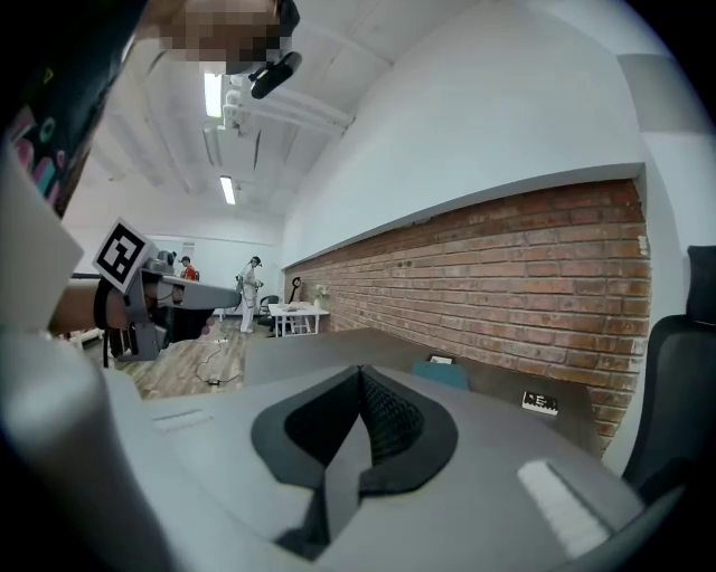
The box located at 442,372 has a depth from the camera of 0.4 m.
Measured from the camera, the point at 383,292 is 1.1 m away.
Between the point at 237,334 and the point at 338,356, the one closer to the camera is the point at 338,356.
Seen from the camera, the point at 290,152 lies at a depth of 2.2 m.
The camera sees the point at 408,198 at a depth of 0.8 m.
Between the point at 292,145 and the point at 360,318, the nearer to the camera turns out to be the point at 360,318.
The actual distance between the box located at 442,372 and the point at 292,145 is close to 3.2 m.
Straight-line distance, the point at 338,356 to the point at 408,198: 0.8 m.
